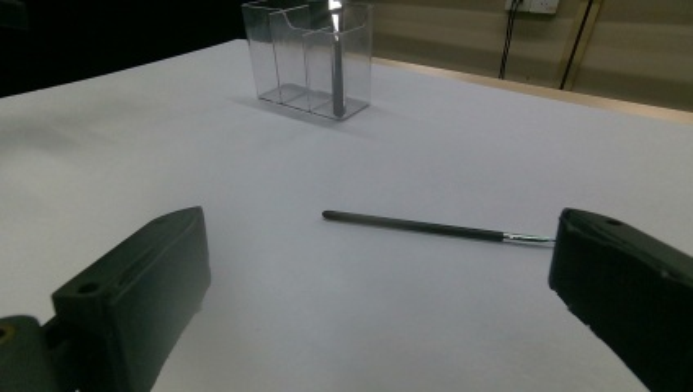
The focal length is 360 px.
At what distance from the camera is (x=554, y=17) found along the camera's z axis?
1.241 metres

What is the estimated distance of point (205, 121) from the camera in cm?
37.3

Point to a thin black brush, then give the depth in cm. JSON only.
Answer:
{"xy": [433, 227], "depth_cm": 22.6}

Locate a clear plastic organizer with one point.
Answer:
[306, 56]

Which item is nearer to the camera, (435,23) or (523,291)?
(523,291)

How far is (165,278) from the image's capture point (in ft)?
0.222

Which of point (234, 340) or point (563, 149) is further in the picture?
point (563, 149)

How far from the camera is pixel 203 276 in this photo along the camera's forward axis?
0.082 meters

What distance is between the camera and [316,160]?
11.89 inches

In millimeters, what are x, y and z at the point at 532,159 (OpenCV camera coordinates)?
(156, -30, 296)

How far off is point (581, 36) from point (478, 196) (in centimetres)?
133.9

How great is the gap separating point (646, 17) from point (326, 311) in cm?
148.7

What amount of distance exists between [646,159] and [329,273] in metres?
0.282

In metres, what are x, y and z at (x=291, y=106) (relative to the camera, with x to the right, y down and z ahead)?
(-0.059, -0.097, 0.390)

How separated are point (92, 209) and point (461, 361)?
263mm

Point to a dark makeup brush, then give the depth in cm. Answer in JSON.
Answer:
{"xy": [337, 69], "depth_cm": 33.2}

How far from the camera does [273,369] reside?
158 millimetres

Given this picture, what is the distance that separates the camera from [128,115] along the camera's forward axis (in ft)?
1.284

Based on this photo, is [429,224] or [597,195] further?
[597,195]

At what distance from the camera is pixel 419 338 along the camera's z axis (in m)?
0.168
